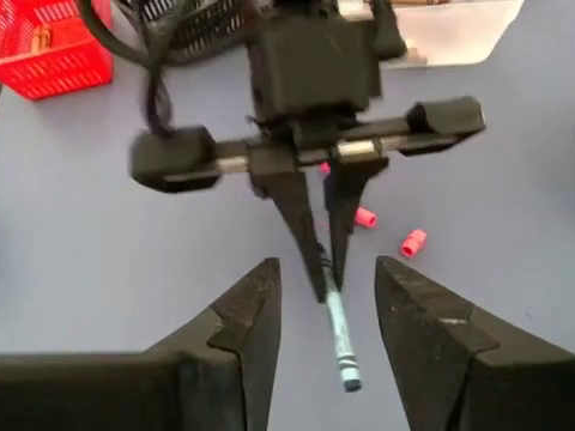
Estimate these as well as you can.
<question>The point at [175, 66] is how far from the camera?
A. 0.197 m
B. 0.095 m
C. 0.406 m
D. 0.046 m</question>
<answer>C</answer>
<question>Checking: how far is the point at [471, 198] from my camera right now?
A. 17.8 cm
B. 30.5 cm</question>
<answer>B</answer>
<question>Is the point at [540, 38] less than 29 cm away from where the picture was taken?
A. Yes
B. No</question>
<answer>B</answer>
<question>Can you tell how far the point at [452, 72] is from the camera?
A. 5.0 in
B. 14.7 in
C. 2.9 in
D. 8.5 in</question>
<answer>B</answer>
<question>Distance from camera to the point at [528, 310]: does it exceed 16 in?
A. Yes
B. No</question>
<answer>B</answer>
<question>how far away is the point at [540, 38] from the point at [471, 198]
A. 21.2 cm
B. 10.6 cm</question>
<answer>A</answer>
